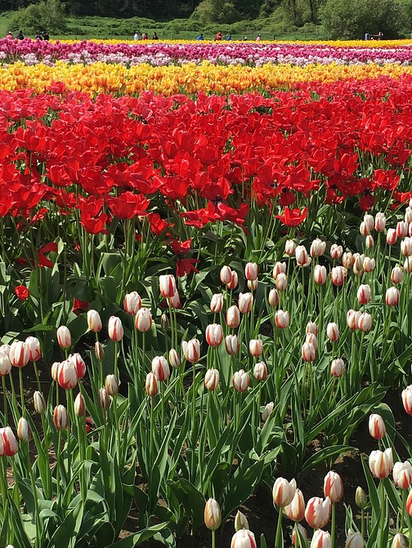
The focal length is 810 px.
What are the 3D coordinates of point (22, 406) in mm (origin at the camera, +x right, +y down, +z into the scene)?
(-547, 394, 2367)

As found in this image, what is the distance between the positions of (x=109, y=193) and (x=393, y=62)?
20001 millimetres

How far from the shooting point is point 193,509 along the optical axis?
2.49 metres

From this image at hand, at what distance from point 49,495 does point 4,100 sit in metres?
4.58

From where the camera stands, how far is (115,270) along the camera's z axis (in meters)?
4.28

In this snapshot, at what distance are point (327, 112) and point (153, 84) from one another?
3822 millimetres

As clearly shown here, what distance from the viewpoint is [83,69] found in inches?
438

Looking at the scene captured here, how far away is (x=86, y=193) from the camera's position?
4860mm

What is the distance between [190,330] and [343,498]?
4.61 feet

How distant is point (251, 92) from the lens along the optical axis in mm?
11081

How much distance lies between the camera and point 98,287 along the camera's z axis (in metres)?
4.15

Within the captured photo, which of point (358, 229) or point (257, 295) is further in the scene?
point (358, 229)

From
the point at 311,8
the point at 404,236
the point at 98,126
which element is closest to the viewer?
the point at 404,236

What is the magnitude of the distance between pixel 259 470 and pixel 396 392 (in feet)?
5.03

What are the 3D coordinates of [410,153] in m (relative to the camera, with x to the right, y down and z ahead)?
(1.49, -0.87, 6.09)

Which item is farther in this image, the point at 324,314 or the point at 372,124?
the point at 372,124

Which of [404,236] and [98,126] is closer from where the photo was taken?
[404,236]

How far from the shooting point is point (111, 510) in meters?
2.35

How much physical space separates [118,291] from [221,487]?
1798 mm

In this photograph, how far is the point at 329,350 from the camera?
12.3 ft

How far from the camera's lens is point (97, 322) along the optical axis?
261 cm

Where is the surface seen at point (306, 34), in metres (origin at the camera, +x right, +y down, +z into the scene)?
(5.59, -13.20, 47.17)

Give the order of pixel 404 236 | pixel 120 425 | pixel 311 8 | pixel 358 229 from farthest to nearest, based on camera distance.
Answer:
pixel 311 8
pixel 358 229
pixel 404 236
pixel 120 425
